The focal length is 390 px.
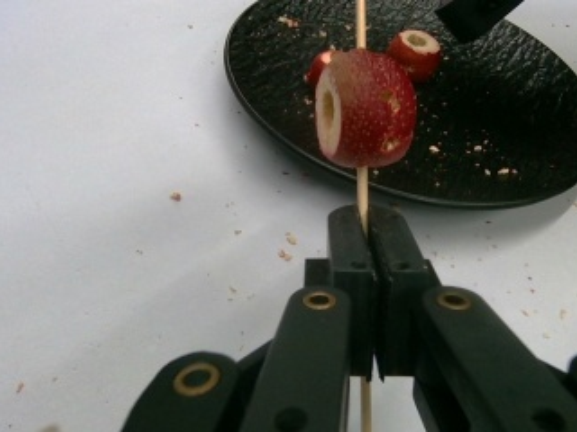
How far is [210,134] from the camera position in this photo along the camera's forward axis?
199 millimetres

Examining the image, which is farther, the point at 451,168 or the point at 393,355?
the point at 451,168

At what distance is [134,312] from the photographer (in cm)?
14.1

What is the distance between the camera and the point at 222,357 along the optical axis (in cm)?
6.3

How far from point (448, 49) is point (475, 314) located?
239mm

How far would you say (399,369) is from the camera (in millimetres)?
77

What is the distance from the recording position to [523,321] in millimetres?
147

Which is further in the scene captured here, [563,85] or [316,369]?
[563,85]

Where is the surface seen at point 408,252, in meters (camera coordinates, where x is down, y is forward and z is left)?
(0.008, 0.081, -0.025)

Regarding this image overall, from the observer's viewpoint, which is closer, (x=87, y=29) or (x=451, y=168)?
(x=451, y=168)

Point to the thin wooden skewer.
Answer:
(359, 184)

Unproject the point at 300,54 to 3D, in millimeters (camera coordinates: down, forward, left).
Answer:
(-94, 228, -7)

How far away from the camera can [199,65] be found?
0.765 ft

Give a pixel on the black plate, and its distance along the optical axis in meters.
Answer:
[514, 135], 0.200 meters

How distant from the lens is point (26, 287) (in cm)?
14.4

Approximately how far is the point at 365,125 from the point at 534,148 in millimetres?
152

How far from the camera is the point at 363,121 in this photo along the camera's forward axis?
85mm

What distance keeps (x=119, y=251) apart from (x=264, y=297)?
58 mm

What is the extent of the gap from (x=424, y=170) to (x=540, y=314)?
0.08m
